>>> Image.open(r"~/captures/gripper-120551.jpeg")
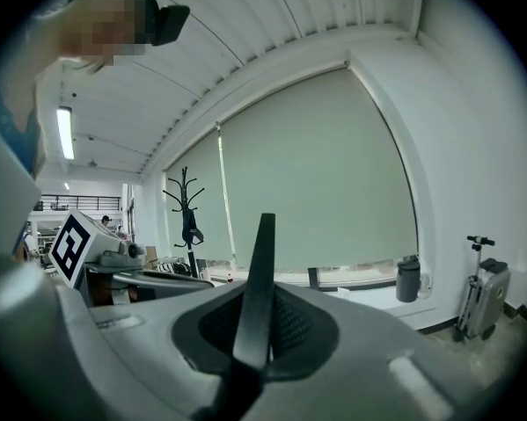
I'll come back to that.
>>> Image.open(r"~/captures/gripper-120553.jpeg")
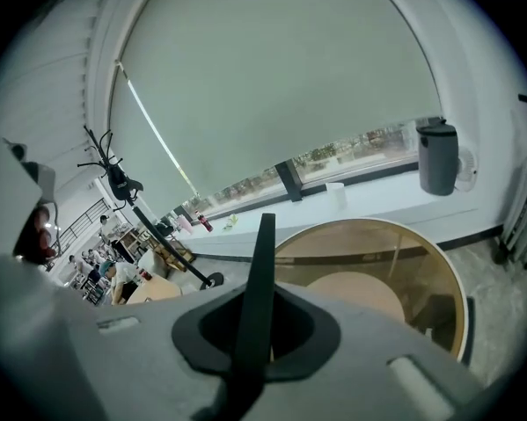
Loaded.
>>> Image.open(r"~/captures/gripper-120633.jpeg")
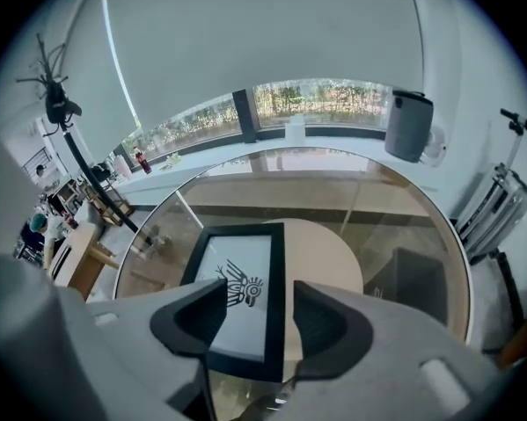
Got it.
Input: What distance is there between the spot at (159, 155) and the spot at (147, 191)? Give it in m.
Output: About 0.376 m
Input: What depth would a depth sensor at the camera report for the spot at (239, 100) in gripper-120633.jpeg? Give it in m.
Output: About 0.577 m
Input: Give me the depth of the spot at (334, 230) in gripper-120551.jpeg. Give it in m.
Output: About 0.990 m
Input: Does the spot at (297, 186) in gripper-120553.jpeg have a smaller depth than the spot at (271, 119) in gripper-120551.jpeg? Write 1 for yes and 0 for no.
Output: 1
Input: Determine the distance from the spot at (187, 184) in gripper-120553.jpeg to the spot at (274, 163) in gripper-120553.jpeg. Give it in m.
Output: About 0.886 m
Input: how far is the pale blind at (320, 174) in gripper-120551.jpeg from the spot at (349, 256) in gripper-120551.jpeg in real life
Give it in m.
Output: About 0.713 m
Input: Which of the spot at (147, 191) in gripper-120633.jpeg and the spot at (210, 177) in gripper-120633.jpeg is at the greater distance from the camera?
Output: The spot at (147, 191) in gripper-120633.jpeg
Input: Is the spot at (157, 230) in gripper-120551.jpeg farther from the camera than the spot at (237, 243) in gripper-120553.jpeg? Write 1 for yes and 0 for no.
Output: 1
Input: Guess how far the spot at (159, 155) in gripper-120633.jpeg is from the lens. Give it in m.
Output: About 1.025 m
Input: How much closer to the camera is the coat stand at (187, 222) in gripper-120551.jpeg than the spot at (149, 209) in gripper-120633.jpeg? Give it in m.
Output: 0.172 m
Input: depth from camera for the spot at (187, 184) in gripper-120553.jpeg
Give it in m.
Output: About 1.138 m
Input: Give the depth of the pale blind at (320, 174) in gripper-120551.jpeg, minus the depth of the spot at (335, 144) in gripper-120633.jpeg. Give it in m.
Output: 0.509 m
